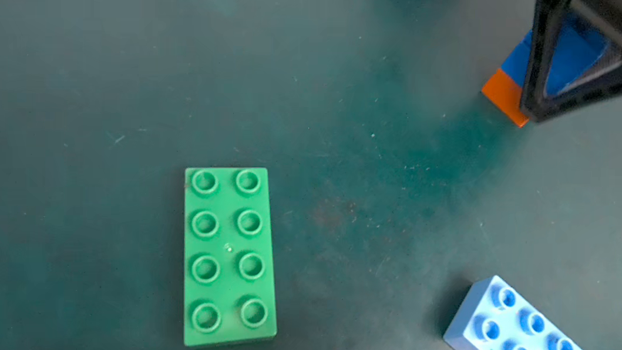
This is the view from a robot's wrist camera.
| gripper opening for the long green plastic brick at pixel (229,266) | 3 centimeters. |
| depth reading for the light blue brick at pixel (500,333) | 16 centimeters. |
| the long green plastic brick at pixel (229,266) distance from viewpoint | 15 centimeters. |
| the long green plastic brick at pixel (229,266) length estimate | 6 centimeters. |
